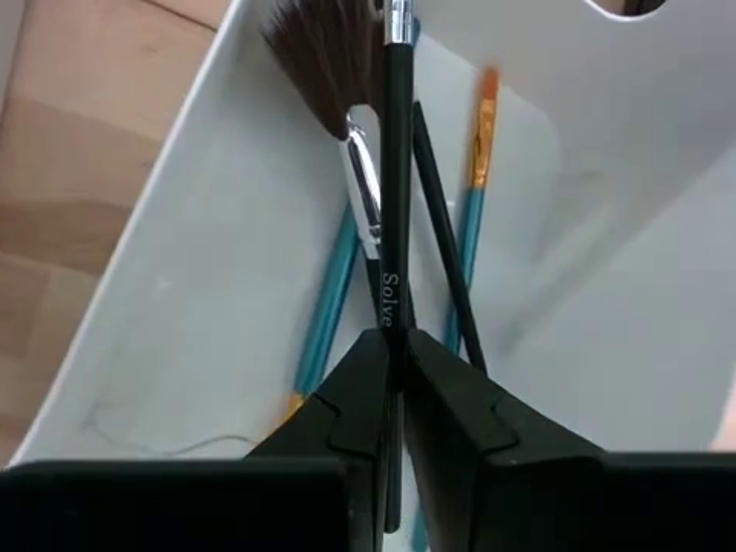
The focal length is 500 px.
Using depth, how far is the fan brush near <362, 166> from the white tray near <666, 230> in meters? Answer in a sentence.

Going straight from the fan brush near <362, 166> to the white tray near <666, 230> covers 0.093 metres.

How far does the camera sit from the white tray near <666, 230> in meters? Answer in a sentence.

Relative to the camera, the white tray near <666, 230> sits at a depth of 0.150 metres.

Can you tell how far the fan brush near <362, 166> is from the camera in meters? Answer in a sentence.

The distance from the camera to the fan brush near <362, 166> is 0.146 metres.

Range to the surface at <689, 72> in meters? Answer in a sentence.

In this image, the depth of the surface at <689, 72> is roughly 0.147 metres.

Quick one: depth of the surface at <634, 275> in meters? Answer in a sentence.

The distance between the camera and the surface at <634, 275> comes out to 0.154 metres.

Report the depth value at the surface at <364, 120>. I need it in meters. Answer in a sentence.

The estimated depth of the surface at <364, 120> from the camera is 0.149 metres.

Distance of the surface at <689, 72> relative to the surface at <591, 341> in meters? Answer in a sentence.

The distance of the surface at <591, 341> from the surface at <689, 72> is about 0.085 metres.

